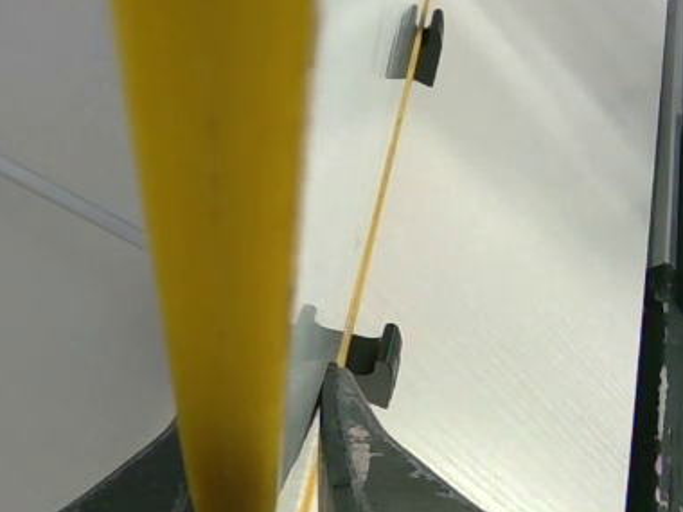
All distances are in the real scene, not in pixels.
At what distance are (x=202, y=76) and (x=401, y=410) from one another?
0.234 meters

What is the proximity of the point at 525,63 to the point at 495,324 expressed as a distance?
17.2 cm

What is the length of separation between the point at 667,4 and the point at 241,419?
653 mm

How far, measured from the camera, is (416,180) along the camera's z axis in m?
0.329

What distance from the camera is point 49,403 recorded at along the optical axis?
0.191 metres

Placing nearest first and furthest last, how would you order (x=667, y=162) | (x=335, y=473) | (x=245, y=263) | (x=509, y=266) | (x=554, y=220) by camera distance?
(x=245, y=263) < (x=335, y=473) < (x=509, y=266) < (x=554, y=220) < (x=667, y=162)

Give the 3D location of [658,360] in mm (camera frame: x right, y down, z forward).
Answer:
(164, 55, 416)

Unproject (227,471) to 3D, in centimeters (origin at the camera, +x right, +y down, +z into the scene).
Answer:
(-1.2, 2.2, 7.8)

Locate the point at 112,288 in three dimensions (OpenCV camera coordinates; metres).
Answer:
(-0.065, 0.009, 0.215)

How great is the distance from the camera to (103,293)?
0.213 meters

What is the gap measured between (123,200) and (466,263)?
160 mm

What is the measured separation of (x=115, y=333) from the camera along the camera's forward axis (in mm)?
211

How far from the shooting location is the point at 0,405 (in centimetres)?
18.3

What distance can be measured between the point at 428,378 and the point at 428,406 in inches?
0.44

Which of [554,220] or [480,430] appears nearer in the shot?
[480,430]

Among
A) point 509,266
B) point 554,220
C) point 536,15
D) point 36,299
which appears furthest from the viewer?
point 536,15

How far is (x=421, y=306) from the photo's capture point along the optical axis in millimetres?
304

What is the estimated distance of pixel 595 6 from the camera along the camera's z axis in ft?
1.733

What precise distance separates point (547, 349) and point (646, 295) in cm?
11.8

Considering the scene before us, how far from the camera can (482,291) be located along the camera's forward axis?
0.335 m

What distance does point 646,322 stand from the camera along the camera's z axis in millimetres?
432

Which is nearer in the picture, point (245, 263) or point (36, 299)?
point (245, 263)

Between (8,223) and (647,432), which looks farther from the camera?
(647,432)
